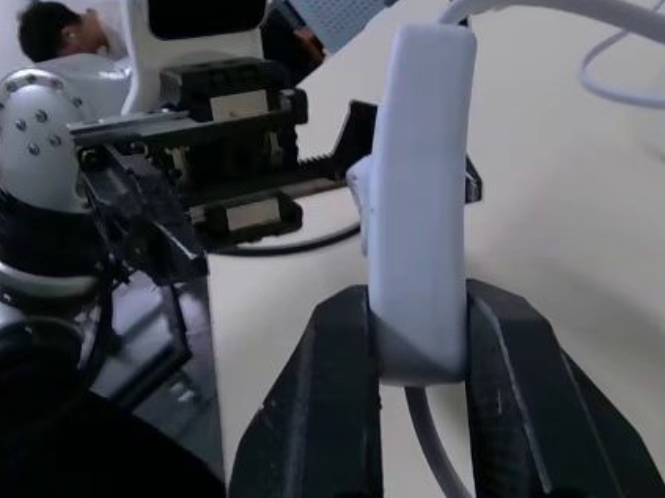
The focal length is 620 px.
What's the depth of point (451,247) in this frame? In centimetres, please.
8.8 cm.

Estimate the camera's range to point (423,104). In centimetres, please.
9.7 cm.

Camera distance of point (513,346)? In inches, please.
2.8 in.

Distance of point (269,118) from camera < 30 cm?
Yep.

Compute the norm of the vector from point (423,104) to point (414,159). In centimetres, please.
1.0 cm.

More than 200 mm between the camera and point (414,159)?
Nope.

